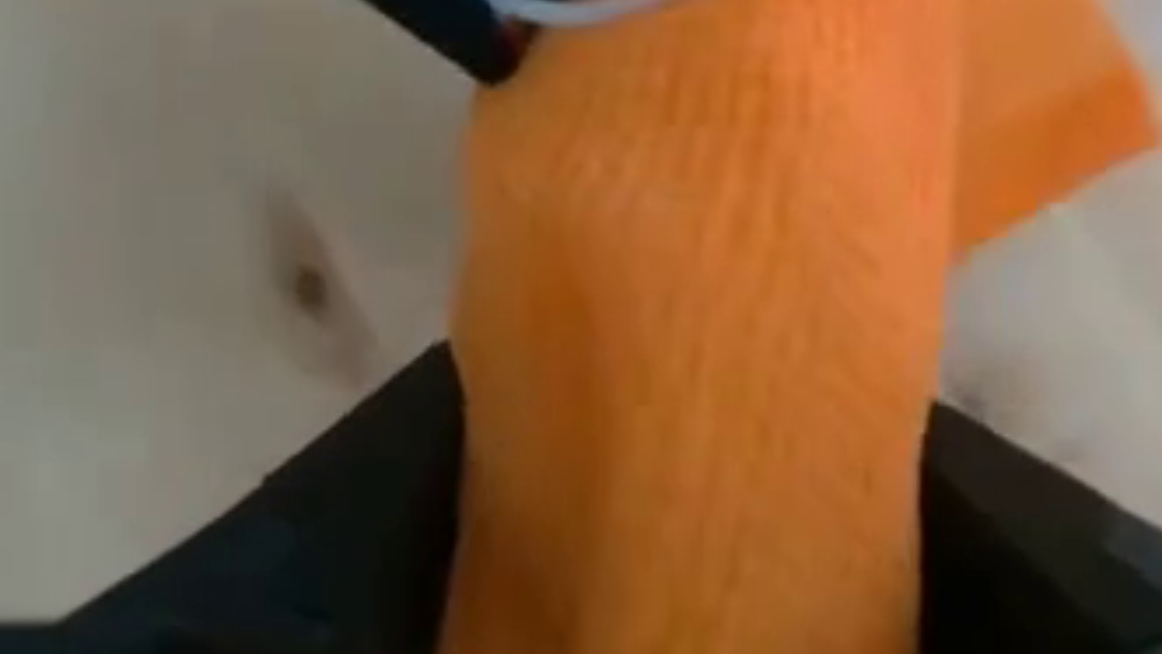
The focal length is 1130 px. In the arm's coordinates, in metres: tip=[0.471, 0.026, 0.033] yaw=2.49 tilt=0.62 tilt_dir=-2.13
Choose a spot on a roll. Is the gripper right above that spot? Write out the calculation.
Roll: at (708, 267)
Going straight down, the gripper lands at: (661, 392)
Gap right in the image ≈ 0.002 m
Gap up in the image ≈ 0.005 m
Image right, in the arm's axes = (cos(yaw), sin(yaw)) = (cos(2.49), sin(2.49)) = (-0.795, 0.606)
Image up, in the arm's axes = (-sin(yaw), cos(yaw)) = (-0.606, -0.795)
Move = gap right × image right + gap up × image up = 0.002 × (-0.795, 0.606) + 0.005 × (-0.606, -0.795) = (-0.005, -0.003) m
New position = tip + move = (0.471, 0.026) + (-0.005, -0.003) = (0.466, 0.023) m
Length of the move = √((-0.005)² + (-0.003)²) = 0.006 m
Lined up (within 0.02 m)? 0.006 < 0.02, so yes
